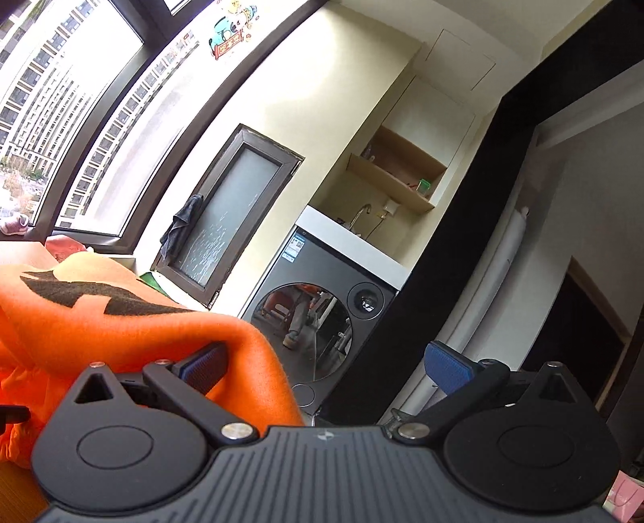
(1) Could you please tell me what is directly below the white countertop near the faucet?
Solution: A front-loading washing machine is directly below the white countertop.
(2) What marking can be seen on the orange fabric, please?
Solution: A dark, jagged shape
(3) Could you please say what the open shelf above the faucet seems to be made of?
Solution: The open shelf seems to be made of wood or a wood-look board.
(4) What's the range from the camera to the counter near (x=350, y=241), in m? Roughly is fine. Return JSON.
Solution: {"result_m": 1.5}
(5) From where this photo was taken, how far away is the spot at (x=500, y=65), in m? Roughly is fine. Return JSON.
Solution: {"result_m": 1.3}
